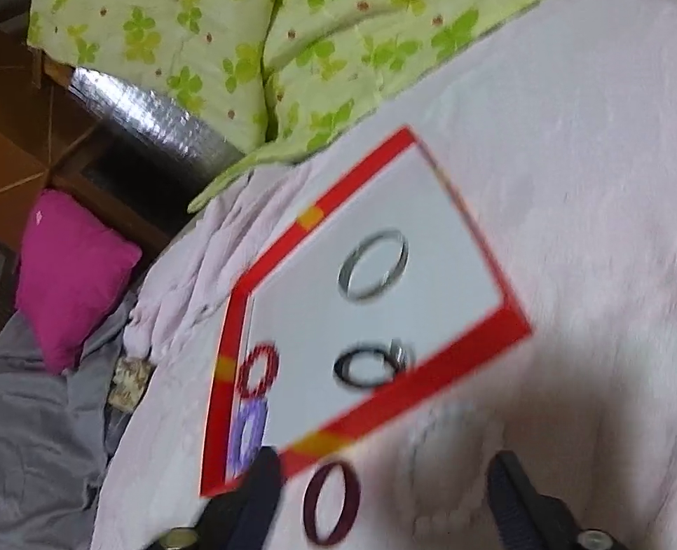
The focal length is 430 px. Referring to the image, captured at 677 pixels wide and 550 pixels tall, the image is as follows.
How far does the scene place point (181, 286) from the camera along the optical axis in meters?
0.700

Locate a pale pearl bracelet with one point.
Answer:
(446,473)

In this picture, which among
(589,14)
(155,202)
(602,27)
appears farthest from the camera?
(155,202)

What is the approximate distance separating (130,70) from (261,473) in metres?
1.088

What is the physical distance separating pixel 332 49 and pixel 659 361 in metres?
0.785

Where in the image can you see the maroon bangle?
[332, 504]

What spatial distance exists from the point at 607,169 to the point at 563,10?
1.146 ft

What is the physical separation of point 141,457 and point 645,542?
24.36 inches

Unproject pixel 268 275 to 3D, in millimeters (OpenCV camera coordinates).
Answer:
(-80, -1, 487)

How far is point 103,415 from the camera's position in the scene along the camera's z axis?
732 mm

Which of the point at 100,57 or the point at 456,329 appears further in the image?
the point at 100,57

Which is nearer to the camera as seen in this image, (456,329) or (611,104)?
(456,329)

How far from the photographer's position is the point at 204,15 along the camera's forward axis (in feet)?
2.523

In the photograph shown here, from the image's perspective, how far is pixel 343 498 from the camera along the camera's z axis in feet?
0.736

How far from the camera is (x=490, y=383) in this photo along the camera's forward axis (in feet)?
0.657

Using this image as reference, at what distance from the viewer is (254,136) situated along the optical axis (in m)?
0.932

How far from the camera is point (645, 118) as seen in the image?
224 millimetres

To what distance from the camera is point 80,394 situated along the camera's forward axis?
76.5 cm

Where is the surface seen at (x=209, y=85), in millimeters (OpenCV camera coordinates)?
(-295, -435, 880)
